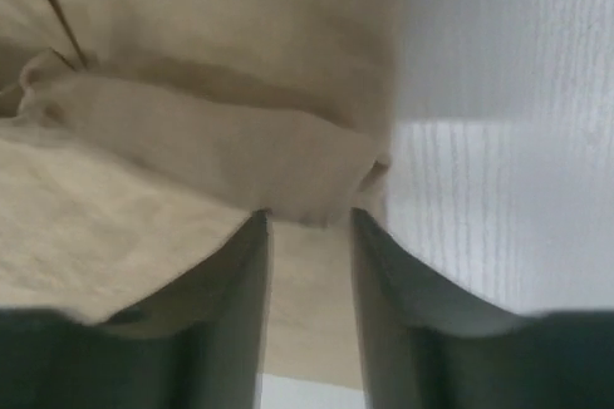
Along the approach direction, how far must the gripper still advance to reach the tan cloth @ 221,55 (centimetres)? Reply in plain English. The remaining forward travel before the fingers are even with the tan cloth @ 221,55 is 7 cm.
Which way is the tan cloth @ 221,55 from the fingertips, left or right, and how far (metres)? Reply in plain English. The lateral move that lines the hand up with the tan cloth @ 221,55 is 0.04 m to the left.
